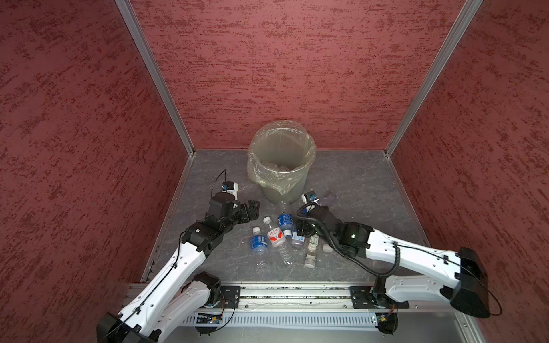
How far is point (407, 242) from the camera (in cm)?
48.9
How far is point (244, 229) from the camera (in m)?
0.930
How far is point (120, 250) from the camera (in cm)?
73.1
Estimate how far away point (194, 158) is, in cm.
123.0
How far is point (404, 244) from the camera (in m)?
0.485
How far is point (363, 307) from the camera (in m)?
0.737
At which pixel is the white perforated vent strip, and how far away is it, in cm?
(228, 320), 71.2 cm
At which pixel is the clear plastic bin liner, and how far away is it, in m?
(280, 151), 1.024 m
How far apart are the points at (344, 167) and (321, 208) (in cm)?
65.0
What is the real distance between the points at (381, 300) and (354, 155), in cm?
76.4
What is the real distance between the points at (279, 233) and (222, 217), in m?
0.335
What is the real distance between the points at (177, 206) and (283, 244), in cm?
55.7
